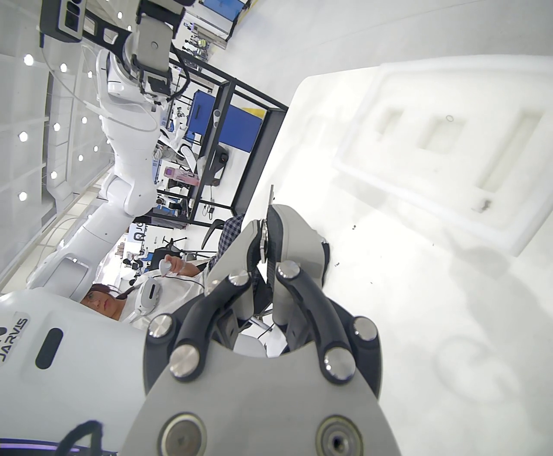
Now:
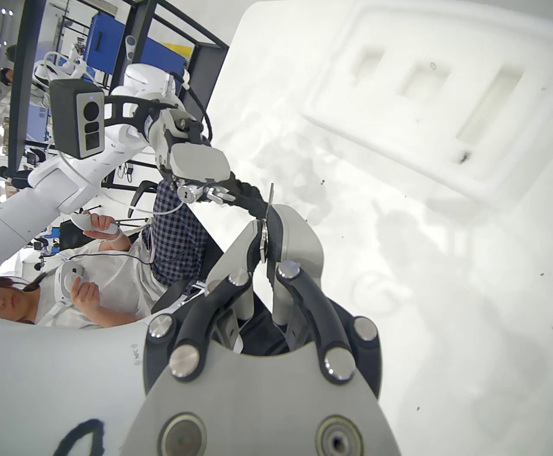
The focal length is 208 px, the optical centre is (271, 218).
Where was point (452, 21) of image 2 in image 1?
[467, 75]
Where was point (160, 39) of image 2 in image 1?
[242, 105]
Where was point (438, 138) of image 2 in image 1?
[457, 186]
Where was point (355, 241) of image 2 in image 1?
[383, 287]
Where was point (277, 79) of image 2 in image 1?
[320, 138]
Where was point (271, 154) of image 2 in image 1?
[312, 201]
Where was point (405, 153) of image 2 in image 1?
[424, 201]
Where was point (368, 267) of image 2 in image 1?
[395, 317]
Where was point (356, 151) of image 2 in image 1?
[384, 199]
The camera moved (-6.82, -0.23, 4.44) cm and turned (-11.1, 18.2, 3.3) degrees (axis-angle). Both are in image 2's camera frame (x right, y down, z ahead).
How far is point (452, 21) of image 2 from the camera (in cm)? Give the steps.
Match in image 1: (467, 75)
Lens distortion: too large to triangulate
Depth ~ 23.2 cm
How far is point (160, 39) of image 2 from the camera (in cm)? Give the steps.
Match in image 1: (242, 105)
Lens distortion: too large to triangulate
Depth ~ 221.6 cm
